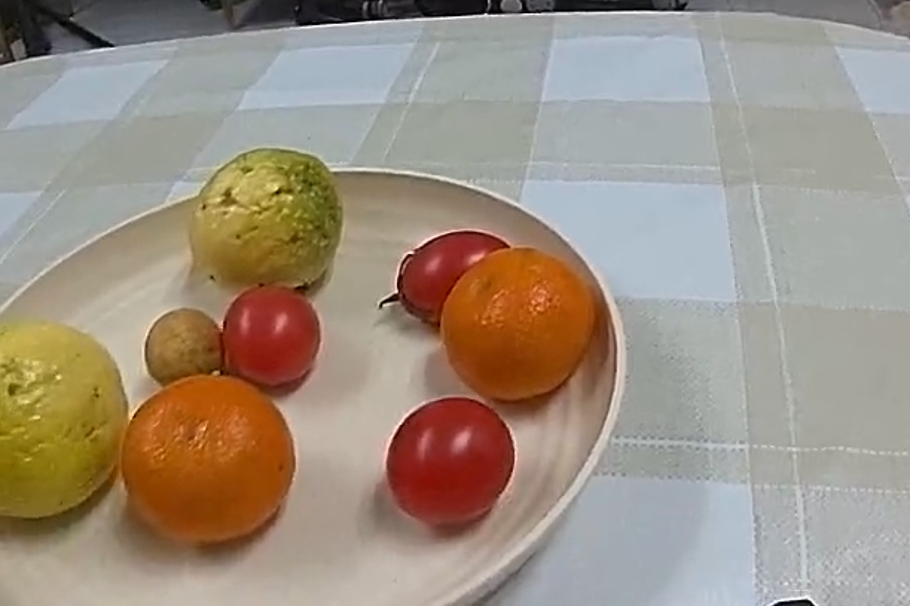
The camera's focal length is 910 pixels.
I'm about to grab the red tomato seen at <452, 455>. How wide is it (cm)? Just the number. 2.8
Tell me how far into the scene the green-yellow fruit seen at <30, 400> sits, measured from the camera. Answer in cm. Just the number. 21.3
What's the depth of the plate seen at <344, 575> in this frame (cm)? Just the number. 21.5
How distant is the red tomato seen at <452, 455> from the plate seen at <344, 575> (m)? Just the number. 0.041
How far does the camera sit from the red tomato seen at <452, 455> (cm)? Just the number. 20.4
